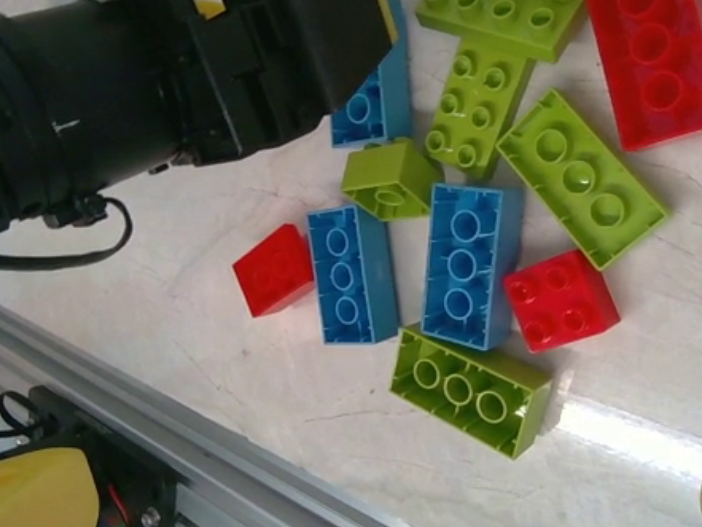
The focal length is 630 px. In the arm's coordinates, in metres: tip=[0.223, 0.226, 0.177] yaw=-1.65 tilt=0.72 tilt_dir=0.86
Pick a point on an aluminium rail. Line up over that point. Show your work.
Aluminium rail: pixel (282, 495)
Where the gripper would land: (659, 314)
Offset right in the image ≈ -0.209 m
Offset up in the image ≈ -0.130 m
Image right, in the arm's axes = (cos(yaw), sin(yaw)) = (cos(-1.65), sin(-1.65)) = (-0.079, -0.997)
Image up, in the arm's axes = (-sin(yaw), cos(yaw)) = (0.997, -0.079)
Move = offset right × image right + offset up × image up = -0.209 × (-0.079, -0.997) + (-0.130) × (0.997, -0.079) = (-0.113, 0.219) m
New position = tip + move = (0.223, 0.226) + (-0.113, 0.219) = (0.110, 0.445) m
Length of the move = √((-0.113)² + 0.219²) = 0.246 m
Lined up before the move (within 0.02 m)? 0.246 ≥ 0.02, so no
